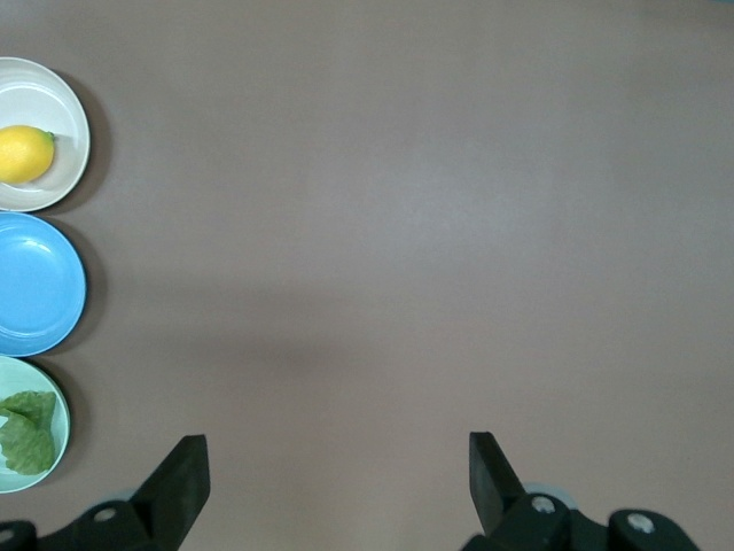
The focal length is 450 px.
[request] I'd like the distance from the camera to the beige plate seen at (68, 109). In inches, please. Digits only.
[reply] 23.0
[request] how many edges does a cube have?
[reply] 12 edges
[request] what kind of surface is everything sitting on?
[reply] It's a plain, smooth grey-brown surface with a slight sheen.
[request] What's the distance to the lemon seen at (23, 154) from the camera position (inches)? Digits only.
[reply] 21.8
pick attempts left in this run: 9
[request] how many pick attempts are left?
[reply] 9 attempts
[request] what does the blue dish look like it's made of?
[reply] It looks like smooth plastic or glazed ceramic.
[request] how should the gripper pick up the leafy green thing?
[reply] Pinch it lightly so the soft leaf doesn't tear or get crushed.
